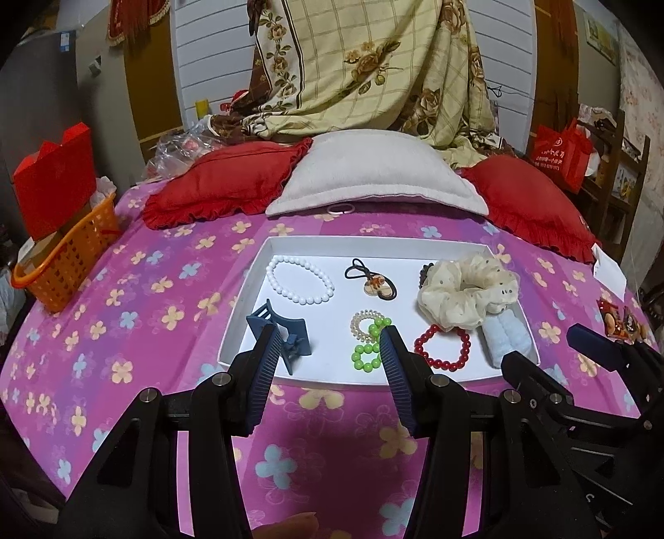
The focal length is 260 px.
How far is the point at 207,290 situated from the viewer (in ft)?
1.11

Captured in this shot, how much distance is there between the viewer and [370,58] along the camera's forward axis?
2.243 ft

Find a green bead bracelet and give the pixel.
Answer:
(367, 353)

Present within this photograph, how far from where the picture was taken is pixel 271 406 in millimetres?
220

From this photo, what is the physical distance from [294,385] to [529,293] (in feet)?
1.18

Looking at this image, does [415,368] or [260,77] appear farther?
[260,77]

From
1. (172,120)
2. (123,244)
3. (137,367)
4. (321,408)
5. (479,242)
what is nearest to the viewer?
(321,408)

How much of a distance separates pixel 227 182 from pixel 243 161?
0.06 meters

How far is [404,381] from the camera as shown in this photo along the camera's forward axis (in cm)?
7.9

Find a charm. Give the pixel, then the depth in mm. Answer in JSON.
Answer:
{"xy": [371, 280], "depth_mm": 332}

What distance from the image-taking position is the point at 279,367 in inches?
9.93

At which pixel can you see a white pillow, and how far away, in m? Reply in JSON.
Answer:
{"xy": [373, 174], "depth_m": 0.438}

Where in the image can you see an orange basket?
[70, 257]

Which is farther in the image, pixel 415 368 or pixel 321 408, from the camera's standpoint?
pixel 321 408

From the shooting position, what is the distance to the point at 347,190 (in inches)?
17.58

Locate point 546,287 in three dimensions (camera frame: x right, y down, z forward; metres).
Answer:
(0.361, 0.027, 0.309)

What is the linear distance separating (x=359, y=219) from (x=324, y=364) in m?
0.29

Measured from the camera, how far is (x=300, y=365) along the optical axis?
25.3cm

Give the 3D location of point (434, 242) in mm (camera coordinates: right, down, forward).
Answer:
(156, -43, 351)

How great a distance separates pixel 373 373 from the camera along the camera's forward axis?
24.4 cm

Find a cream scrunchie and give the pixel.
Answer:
[464,290]

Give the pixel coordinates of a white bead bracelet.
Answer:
[299,280]

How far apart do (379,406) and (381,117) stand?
33.59 inches
